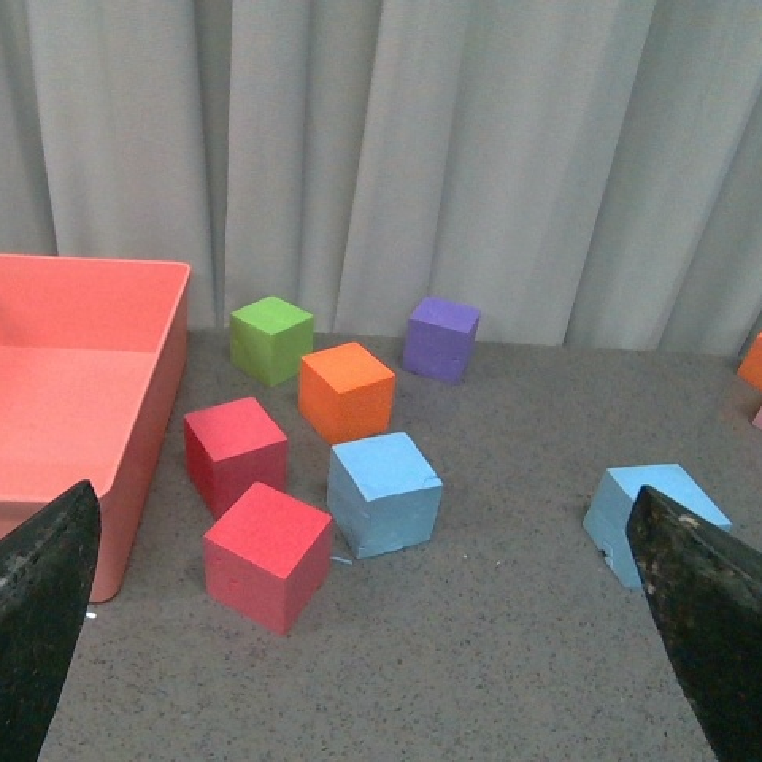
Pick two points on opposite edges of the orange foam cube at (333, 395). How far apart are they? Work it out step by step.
True size ≈ 9.2 cm
Edges: (299, 404), (394, 380)
Size in the image = √((394 - 299)² + (404 - 380)²) = 98 px
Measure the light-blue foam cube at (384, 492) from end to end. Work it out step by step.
True size ≈ 8.3 cm
Edges: (370, 436), (398, 548)
Size in the image = √((398 - 370)² + (548 - 436)²) = 115 px
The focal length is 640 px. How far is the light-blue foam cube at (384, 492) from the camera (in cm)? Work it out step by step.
Distance = focal length × true size / size in the image = 640 × 8.3 / 115 = 46.2 cm
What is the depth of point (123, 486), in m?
0.392
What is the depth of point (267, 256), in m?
0.674
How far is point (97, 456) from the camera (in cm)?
53.0
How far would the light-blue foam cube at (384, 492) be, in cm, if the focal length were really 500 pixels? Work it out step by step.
Distance = focal length × true size / size in the image = 500 × 8.3 / 115 = 36.1 cm
